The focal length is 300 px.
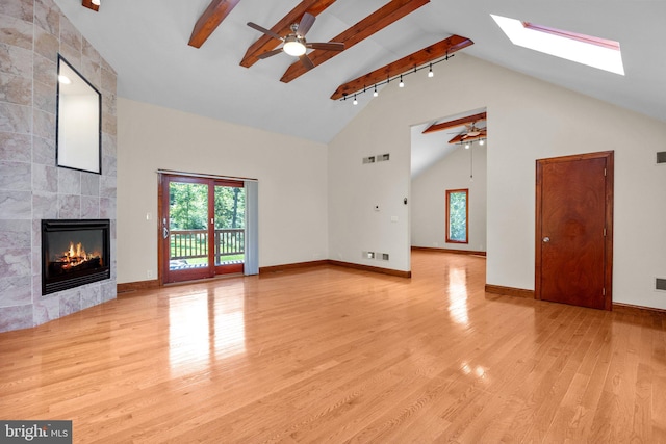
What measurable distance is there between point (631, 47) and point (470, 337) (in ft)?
9.49

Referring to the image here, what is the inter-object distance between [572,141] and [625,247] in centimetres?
162

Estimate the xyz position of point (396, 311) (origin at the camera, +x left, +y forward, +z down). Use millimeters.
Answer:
(-878, 4148, 1228)

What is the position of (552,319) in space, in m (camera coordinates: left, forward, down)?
(-2.77, 3.82, 1.24)

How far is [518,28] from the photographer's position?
3.30 metres

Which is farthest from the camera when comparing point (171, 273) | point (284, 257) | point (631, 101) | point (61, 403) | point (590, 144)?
point (284, 257)

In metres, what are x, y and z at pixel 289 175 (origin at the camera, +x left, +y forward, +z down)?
(1.07, 7.50, -1.16)

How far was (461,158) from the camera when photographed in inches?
419

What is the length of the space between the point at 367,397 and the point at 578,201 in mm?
4294

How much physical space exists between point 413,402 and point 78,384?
250 cm

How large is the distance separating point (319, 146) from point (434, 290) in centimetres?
481

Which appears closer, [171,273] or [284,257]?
[171,273]

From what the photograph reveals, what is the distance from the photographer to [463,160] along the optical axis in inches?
417

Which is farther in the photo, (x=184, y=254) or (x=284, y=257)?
(x=284, y=257)

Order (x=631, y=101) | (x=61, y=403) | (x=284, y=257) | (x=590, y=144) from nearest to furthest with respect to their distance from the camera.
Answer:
(x=61, y=403) < (x=631, y=101) < (x=590, y=144) < (x=284, y=257)

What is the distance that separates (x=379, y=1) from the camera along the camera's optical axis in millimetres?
4195

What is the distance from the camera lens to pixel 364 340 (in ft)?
10.4

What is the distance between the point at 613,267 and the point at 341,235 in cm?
525

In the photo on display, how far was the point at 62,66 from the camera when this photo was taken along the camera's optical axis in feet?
12.4

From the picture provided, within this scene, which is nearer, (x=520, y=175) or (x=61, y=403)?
(x=61, y=403)

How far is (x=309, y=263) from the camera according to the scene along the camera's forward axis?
7.88 metres

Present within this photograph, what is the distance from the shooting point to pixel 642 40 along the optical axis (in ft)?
7.32

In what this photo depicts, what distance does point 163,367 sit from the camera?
2570mm
